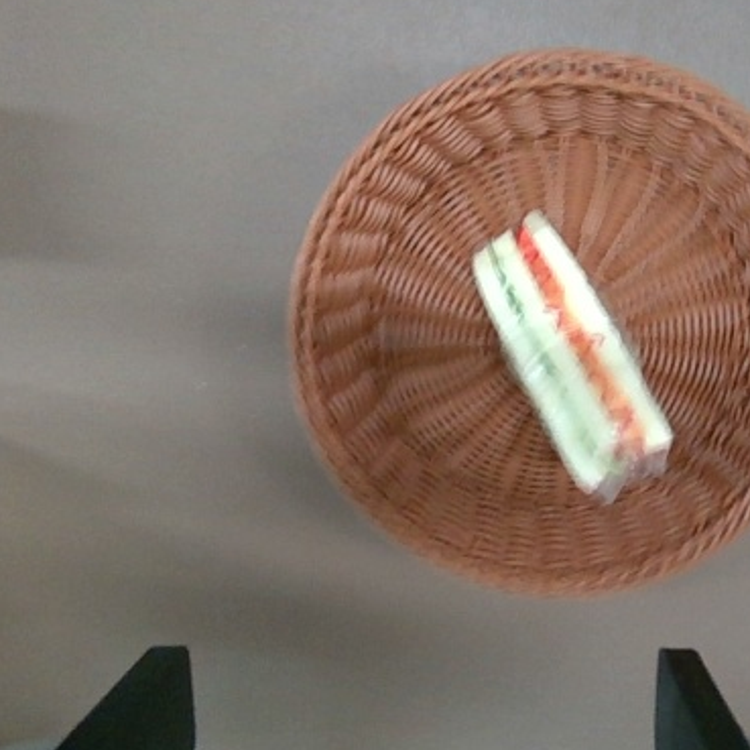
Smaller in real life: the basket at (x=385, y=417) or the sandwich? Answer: The sandwich
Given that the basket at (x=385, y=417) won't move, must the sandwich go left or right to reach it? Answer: Left
